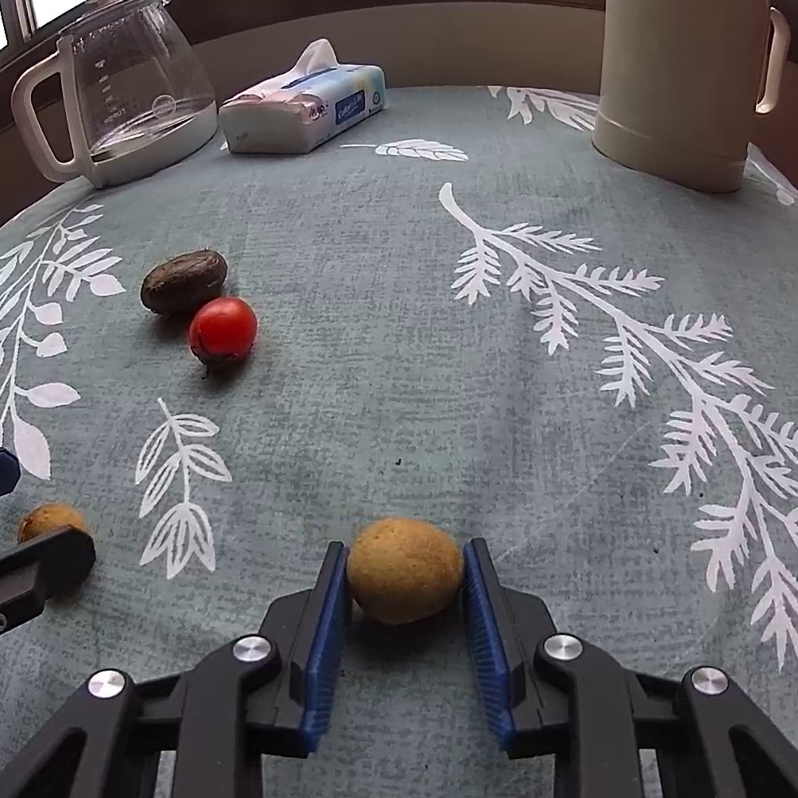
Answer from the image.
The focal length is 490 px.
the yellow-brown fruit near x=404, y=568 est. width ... 1 inch
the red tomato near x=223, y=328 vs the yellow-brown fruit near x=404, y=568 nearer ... the yellow-brown fruit
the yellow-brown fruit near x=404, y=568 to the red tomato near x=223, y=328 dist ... 5 inches
